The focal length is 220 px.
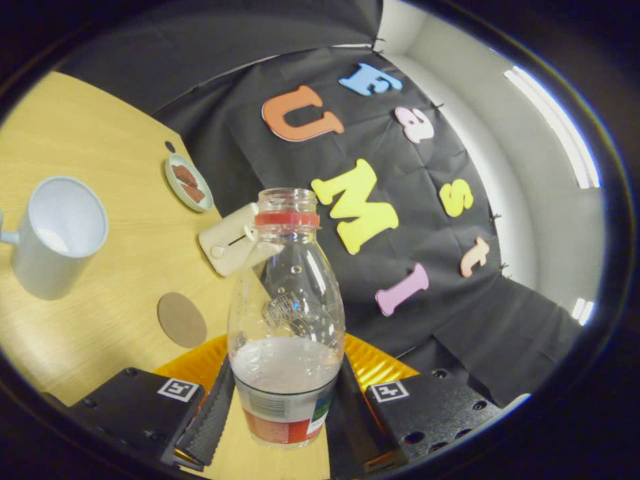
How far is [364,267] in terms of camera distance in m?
0.883

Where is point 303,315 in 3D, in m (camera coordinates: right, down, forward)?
(-0.006, 0.036, 0.086)

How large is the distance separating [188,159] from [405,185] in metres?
0.909

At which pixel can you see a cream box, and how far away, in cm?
(234, 243), 42.9 cm

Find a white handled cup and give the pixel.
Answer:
(55, 233)

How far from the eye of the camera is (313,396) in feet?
0.267

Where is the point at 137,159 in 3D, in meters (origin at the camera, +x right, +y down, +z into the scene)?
(-0.429, -0.238, 0.354)

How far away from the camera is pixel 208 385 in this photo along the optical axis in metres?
0.066

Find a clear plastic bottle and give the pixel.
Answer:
[286,320]

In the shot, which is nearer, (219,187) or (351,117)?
(219,187)

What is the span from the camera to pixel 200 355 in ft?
0.297

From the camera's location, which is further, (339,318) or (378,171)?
(378,171)

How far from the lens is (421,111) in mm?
910

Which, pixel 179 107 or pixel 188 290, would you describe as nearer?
pixel 188 290

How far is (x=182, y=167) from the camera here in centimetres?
54.7

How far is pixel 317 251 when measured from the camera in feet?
0.336

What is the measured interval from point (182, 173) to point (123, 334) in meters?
0.558

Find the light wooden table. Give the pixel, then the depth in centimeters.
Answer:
[119, 167], 27.8 centimeters

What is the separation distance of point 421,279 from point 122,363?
3.612ft

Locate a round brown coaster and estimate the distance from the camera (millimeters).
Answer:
(181, 320), 265 millimeters

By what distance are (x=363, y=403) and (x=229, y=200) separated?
792 mm

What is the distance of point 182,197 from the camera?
18.69 inches
